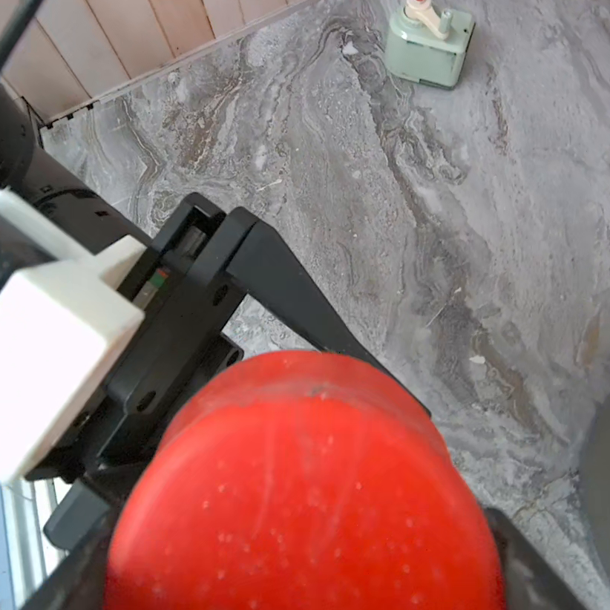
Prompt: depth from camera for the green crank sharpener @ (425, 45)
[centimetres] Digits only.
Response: 52.2

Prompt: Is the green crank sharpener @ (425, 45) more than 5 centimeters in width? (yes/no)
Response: Yes.

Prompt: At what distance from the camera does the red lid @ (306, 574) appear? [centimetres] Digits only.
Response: 7.3

